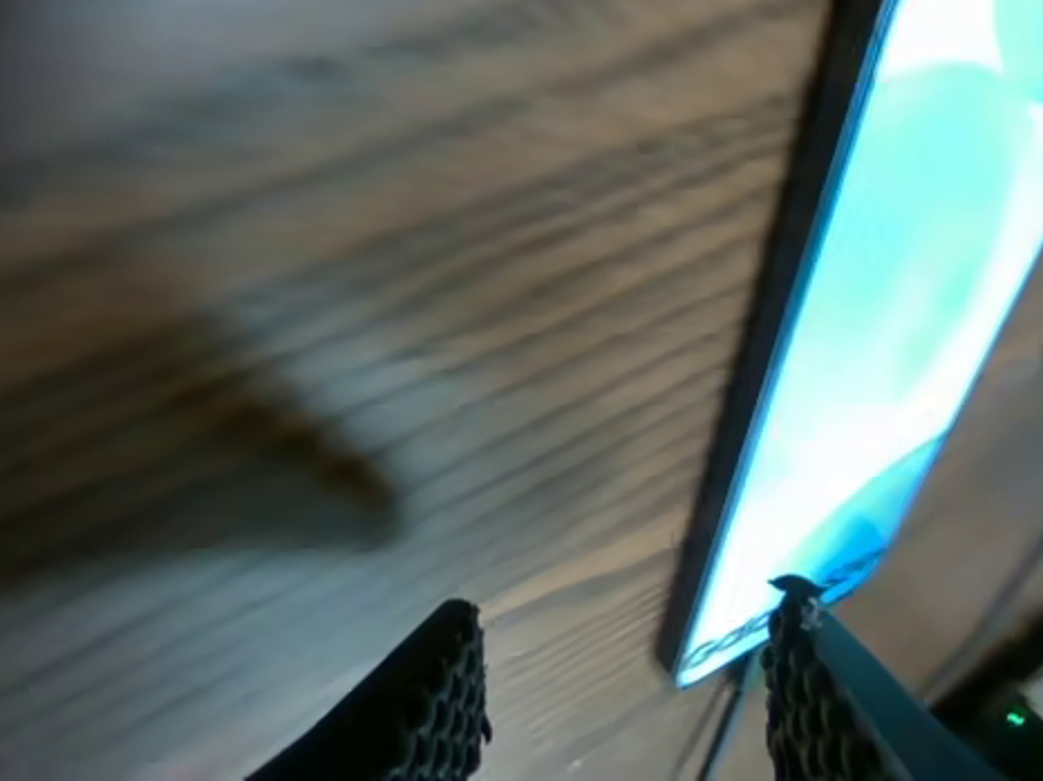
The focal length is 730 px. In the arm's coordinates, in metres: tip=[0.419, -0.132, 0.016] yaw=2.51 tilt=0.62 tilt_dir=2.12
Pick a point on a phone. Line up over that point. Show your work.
Phone: pixel (976, 63)
Spot straight below the gripper: (512, 519)
Error right in the image ≈ 0.075 m
Error up in the image ≈ 0.057 m
Image right, in the arm's axes = (cos(yaw), sin(yaw)) = (cos(2.51), sin(2.51)) = (-0.807, 0.590)
Image up, in the arm's axes = (-sin(yaw), cos(yaw)) = (-0.590, -0.807)
Move = error right · image right + error up · image up = 0.075 · (-0.807, 0.590) + 0.057 · (-0.590, -0.807) = (-0.094, -0.002) m
Target = tip + move = (0.419, -0.132) + (-0.094, -0.002) = (0.325, -0.134) m
Length of the move = √((-0.094)² + (-0.002)²) = 0.094 m
Already lined up (within 0.02 m)? 0.094 ≥ 0.02, so no
